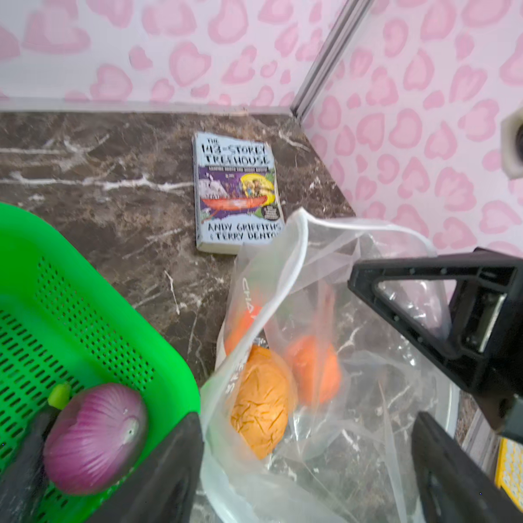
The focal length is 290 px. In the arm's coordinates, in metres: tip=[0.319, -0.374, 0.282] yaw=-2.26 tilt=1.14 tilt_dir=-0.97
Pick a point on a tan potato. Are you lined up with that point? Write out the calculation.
Tan potato: pixel (259, 403)
Going straight down, the gripper lands at: (160, 461)
Error right in the picture ~ 0.054 m
Error up in the picture ~ 0.037 m
Picture right, in the arm's axes = (cos(yaw), sin(yaw)) = (cos(-2.26), sin(-2.26)) = (-0.636, -0.772)
Picture up, in the arm's axes = (-sin(yaw), cos(yaw)) = (0.772, -0.636)
Move = error right * picture right + error up * picture up = 0.054 * (-0.636, -0.772) + 0.037 * (0.772, -0.636) = (-0.006, -0.065) m
New position = tip + move = (0.319, -0.374) + (-0.006, -0.065) = (0.313, -0.439) m
Length of the move = sqrt((-0.006)**2 + (-0.065)**2) = 0.065 m
Lined up (within 0.02 m)? 0.065 >= 0.02, so no
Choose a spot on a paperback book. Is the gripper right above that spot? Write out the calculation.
Paperback book: pixel (236, 190)
Going straight down, the gripper lands at: (160, 461)
Error right in the picture ~ 0.023 m
Error up in the picture ~ 0.332 m
Picture right, in the arm's axes = (cos(yaw), sin(yaw)) = (cos(-2.26), sin(-2.26)) = (-0.636, -0.772)
Picture up, in the arm's axes = (-sin(yaw), cos(yaw)) = (0.772, -0.636)
Move = error right * picture right + error up * picture up = 0.023 * (-0.636, -0.772) + 0.332 * (0.772, -0.636) = (0.242, -0.229) m
New position = tip + move = (0.319, -0.374) + (0.242, -0.229) = (0.561, -0.603) m
Length of the move = sqrt(0.242**2 + (-0.229)**2) = 0.333 m
Lined up (within 0.02 m)? 0.333 >= 0.02, so no
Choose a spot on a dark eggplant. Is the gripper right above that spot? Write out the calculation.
Dark eggplant: pixel (20, 471)
Going straight down, the gripper lands at: (160, 461)
Error right in the picture ~ -0.100 m
Error up in the picture ~ -0.007 m
Picture right, in the arm's axes = (cos(yaw), sin(yaw)) = (cos(-2.26), sin(-2.26)) = (-0.636, -0.772)
Picture up, in the arm's axes = (-sin(yaw), cos(yaw)) = (0.772, -0.636)
Move = error right * picture right + error up * picture up = -0.100 * (-0.636, -0.772) + (-0.007) * (0.772, -0.636) = (0.058, 0.082) m
New position = tip + move = (0.319, -0.374) + (0.058, 0.082) = (0.377, -0.292) m
Length of the move = sqrt(0.058**2 + 0.082**2) = 0.100 m
Lined up (within 0.02 m)? 0.100 >= 0.02, so no
